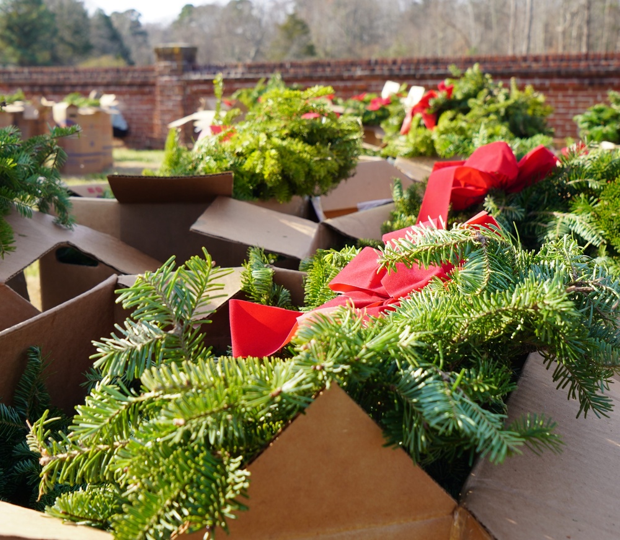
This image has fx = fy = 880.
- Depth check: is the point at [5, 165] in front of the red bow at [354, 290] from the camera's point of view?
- No.
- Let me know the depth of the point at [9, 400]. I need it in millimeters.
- 888 mm.
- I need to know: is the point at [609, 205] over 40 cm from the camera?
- Yes.
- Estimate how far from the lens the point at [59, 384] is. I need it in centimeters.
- 92.4 cm.
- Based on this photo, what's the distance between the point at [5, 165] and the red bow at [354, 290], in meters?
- 0.444 m.
